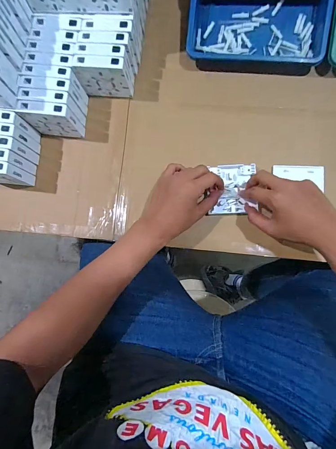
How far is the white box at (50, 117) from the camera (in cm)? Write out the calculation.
Endpoints: (18, 114), (81, 123)
True size ≈ 11.3 cm
Size in the image = √((81 - 18)² + (123 - 114)²) = 64 px
Focal length ≈ 270 px
Depth = focal length · true size / size in the image = 270 · 11.3 / 64 = 47.7 cm
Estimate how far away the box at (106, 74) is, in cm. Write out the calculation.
Endpoints: (74, 74), (133, 78)
True size ≈ 10.5 cm
Size in the image = √((133 - 74)² + (78 - 74)²) = 59 px
Depth = focal length · true size / size in the image = 270 · 10.5 / 59 = 48.1 cm
